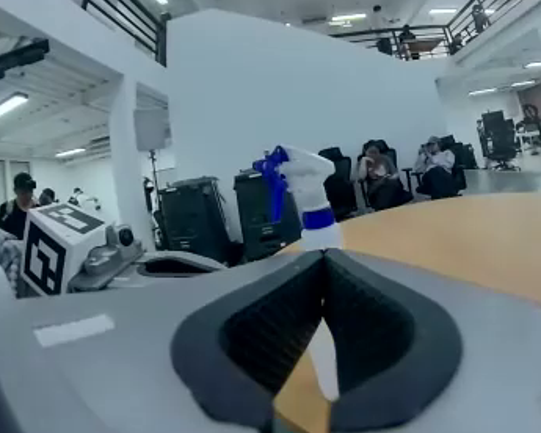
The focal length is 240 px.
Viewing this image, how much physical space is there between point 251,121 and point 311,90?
770mm

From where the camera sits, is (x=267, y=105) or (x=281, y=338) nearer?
(x=281, y=338)

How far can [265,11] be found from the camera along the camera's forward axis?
4.14 m

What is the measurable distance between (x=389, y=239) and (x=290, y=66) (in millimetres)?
2499

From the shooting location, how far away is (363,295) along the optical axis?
8.7 cm

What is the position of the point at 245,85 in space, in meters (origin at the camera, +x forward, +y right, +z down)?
(2.462, -0.347, -1.455)

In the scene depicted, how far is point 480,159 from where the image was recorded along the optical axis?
3.42 meters

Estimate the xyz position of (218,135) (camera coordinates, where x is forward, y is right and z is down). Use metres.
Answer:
(2.595, -0.607, -0.870)

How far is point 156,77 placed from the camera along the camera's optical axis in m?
2.50

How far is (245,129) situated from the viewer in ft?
8.33

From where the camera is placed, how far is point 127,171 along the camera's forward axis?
7.619ft

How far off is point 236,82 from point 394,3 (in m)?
4.65

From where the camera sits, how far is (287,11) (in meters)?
4.13

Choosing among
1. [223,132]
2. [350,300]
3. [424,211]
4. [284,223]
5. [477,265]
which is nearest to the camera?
[350,300]

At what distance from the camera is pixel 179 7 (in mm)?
3418

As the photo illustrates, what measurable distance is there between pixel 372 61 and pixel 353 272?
2.99 metres

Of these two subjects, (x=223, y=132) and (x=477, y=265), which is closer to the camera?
(x=477, y=265)
